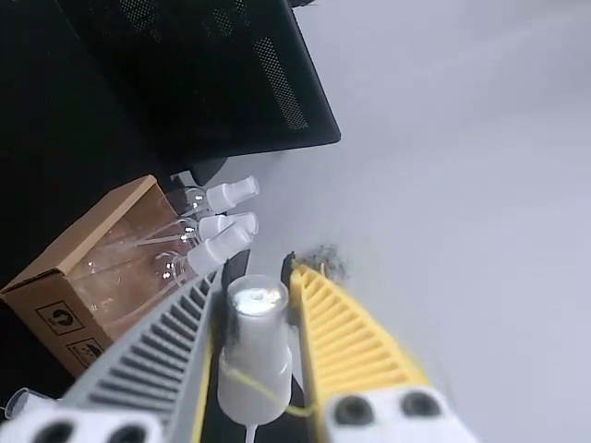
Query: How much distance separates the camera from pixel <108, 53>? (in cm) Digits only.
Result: 59.7
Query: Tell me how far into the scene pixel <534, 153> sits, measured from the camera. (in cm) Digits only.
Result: 95.7
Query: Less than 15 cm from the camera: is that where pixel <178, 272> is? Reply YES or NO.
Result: NO
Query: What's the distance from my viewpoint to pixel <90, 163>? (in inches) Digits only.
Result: 15.4
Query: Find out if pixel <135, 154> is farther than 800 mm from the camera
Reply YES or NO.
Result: NO
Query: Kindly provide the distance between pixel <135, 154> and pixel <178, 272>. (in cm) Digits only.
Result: 23.3
